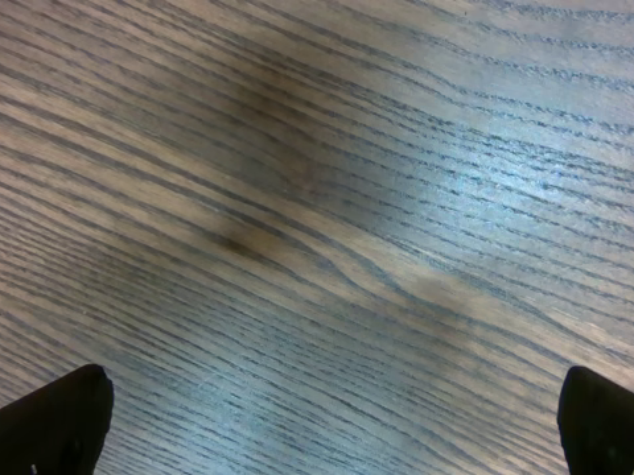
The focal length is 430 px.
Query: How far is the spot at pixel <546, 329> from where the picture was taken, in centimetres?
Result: The depth is 13.5cm.
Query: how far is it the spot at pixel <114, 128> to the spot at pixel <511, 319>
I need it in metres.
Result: Best guess: 0.141m.
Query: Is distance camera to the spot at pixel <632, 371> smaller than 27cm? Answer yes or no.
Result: Yes.
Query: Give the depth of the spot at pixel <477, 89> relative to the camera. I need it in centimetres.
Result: Approximately 12.7cm.
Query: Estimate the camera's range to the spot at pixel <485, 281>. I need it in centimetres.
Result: Approximately 13.5cm.
